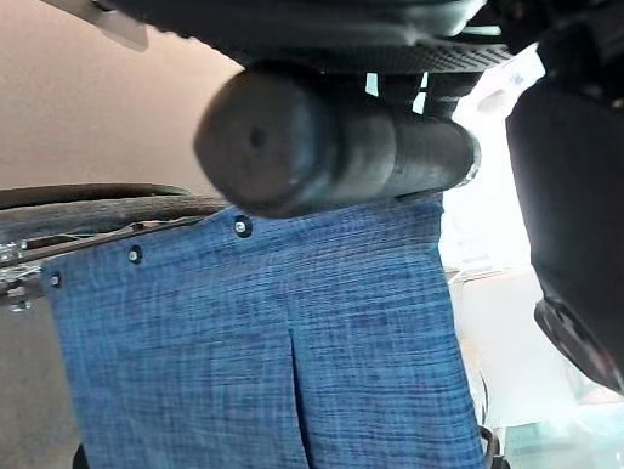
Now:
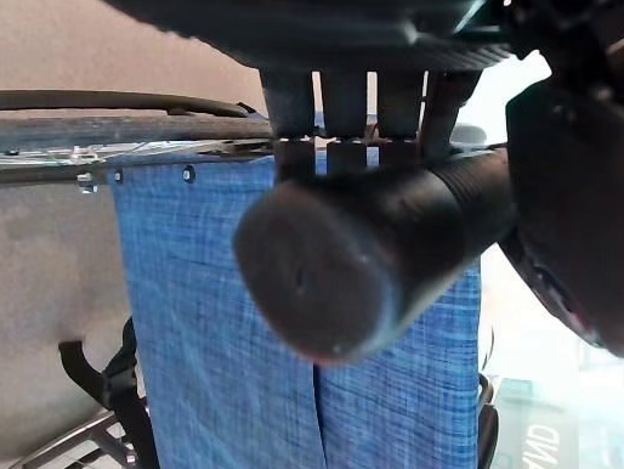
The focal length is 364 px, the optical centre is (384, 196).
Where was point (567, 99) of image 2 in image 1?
on the gripper
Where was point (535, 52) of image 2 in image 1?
on the gripper
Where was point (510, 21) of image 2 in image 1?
on the gripper
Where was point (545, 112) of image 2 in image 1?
on the gripper
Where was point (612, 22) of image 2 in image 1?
on the gripper
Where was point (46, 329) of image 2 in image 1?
out of view
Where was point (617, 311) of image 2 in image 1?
on the gripper
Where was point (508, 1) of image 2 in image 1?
on the gripper
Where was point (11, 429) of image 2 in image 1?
out of view
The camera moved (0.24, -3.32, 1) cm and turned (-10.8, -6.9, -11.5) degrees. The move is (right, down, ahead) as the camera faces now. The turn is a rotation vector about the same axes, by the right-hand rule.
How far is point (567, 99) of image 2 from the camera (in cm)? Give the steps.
Same point in image 1: it moves with the camera, so can't triangulate
Depth ≈ 5.5 cm
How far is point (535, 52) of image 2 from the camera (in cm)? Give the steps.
Same point in image 1: it moves with the camera, so can't triangulate
Depth ≈ 6.0 cm
